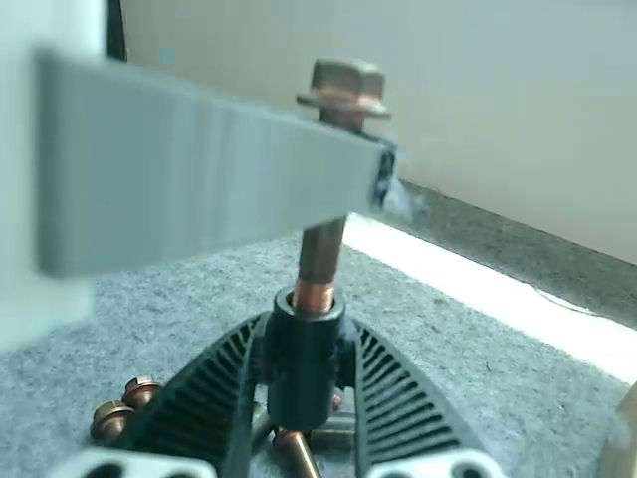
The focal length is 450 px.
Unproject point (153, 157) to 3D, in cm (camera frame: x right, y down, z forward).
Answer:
(-2.0, -1.0, 5.2)

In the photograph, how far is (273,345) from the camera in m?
0.113

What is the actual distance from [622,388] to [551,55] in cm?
27.5

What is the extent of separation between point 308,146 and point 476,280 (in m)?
0.320

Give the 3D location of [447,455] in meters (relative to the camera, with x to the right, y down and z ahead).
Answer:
(0.020, 0.037, 0.077)

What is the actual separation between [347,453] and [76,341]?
0.171 meters

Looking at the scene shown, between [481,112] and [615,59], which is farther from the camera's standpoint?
[481,112]

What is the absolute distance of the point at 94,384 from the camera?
244mm

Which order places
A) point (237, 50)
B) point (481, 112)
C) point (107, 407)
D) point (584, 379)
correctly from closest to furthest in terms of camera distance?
1. point (107, 407)
2. point (584, 379)
3. point (481, 112)
4. point (237, 50)

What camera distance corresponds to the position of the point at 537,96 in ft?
1.341

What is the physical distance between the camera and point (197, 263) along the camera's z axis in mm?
339

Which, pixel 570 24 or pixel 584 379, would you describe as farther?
pixel 570 24

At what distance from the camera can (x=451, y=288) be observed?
1.156ft

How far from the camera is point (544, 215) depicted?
446 mm

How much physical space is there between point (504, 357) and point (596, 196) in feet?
0.690

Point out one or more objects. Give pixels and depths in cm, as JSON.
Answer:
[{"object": "black sleeve", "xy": [304, 349], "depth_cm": 11.0}]

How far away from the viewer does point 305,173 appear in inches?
2.90

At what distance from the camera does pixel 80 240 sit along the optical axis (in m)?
0.050
